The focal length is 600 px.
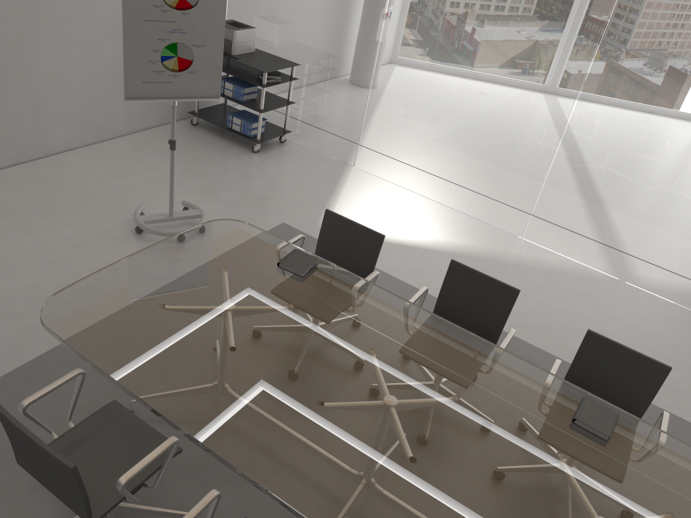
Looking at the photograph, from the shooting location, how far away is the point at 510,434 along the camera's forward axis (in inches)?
97.5

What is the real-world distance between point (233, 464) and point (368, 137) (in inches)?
175

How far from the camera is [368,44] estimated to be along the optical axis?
5674 mm

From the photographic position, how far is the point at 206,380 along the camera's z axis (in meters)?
2.43

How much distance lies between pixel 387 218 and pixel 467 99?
4.20ft

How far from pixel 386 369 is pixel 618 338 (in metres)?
2.61

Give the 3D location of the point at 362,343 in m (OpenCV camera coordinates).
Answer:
(0.08, 0.40, 2.80)

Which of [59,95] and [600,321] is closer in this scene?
[600,321]

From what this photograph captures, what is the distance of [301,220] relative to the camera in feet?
16.9

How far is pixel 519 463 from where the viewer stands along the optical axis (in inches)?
92.8

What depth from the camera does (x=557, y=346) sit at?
4.27 meters

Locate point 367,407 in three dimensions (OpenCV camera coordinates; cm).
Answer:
(9, 61, 246)

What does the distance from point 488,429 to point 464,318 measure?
3.52 ft

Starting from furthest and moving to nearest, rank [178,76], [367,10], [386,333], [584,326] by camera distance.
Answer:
[367,10], [584,326], [178,76], [386,333]

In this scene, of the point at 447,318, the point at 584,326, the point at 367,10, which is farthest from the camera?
the point at 367,10

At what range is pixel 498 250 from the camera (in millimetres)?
5313

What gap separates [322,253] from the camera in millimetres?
3767

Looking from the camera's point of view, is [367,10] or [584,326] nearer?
[584,326]

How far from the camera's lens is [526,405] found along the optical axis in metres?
2.64

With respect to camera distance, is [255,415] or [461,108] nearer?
[255,415]

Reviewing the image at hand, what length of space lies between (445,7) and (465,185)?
1596mm

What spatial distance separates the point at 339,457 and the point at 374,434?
0.64 ft

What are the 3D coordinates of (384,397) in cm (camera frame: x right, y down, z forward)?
(16, 59, 253)
